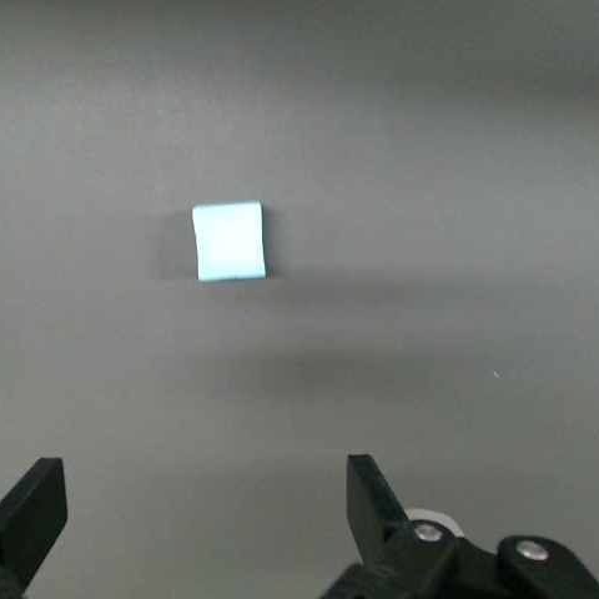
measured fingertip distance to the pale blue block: 27.2 cm
